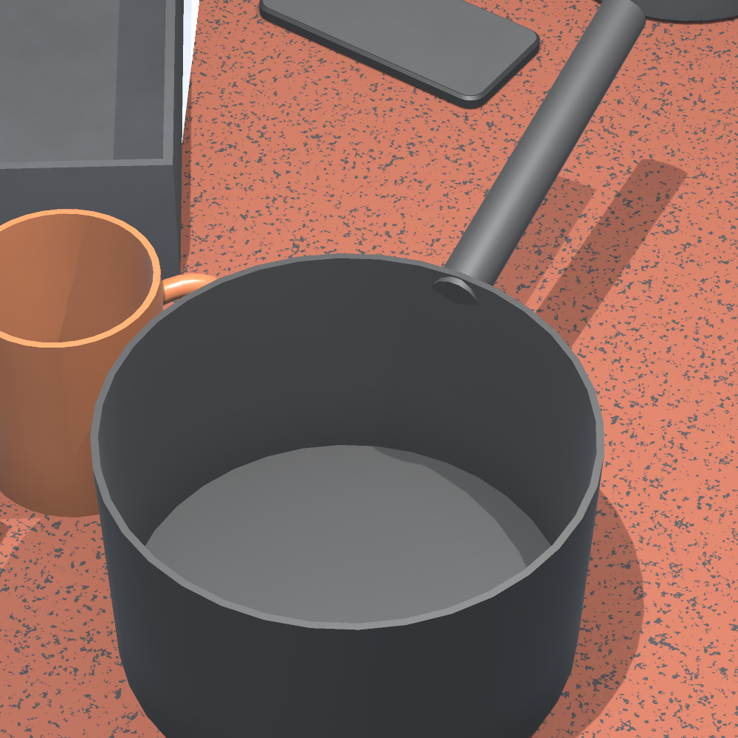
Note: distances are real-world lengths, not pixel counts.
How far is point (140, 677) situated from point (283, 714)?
0.265 ft

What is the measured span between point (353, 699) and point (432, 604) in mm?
127

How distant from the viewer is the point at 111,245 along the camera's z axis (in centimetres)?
113.4

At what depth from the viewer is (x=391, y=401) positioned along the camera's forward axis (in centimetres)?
114.8

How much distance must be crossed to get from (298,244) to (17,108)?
174 millimetres

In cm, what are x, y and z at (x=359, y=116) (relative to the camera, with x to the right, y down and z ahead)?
(-0.5, -12.8, 133.4)

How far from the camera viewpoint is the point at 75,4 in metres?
1.39

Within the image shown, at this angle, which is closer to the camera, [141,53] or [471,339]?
[471,339]

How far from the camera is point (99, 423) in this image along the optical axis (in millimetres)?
1027

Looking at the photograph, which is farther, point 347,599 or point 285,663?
point 347,599

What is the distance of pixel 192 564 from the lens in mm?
1121

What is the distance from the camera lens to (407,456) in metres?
1.17

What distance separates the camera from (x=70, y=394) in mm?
1090

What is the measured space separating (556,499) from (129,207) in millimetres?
251

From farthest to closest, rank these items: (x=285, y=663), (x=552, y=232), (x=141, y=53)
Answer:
1. (x=141, y=53)
2. (x=552, y=232)
3. (x=285, y=663)

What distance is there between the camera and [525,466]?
3.691 feet

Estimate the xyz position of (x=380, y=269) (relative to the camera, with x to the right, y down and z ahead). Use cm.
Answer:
(0.5, -4.2, 109.6)
